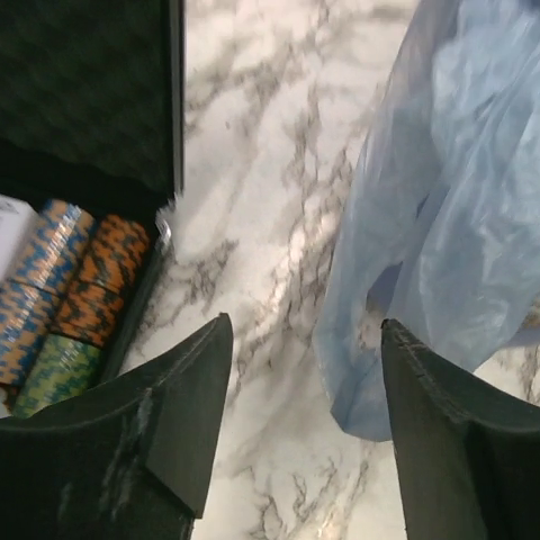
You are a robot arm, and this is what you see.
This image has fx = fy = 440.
The left-right offset of the trash bag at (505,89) with respect to the end effector is 67mm to the right.
The along-axis distance from the fingertips to the trash bag works out to 59mm.
